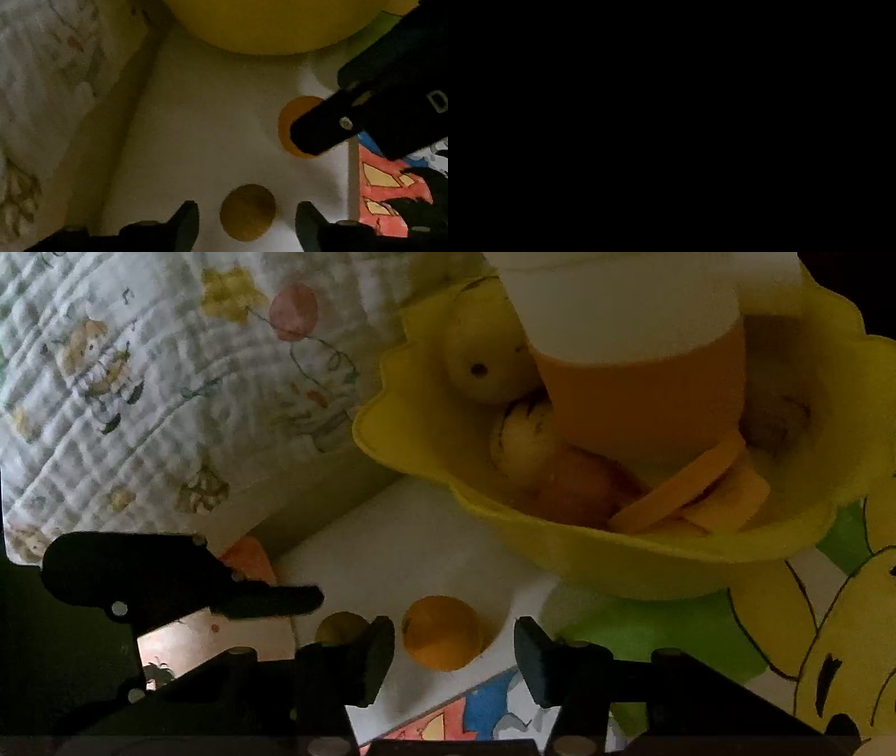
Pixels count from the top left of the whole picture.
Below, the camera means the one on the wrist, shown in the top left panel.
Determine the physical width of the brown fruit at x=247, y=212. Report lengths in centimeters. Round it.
3
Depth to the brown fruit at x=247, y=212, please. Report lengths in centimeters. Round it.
17
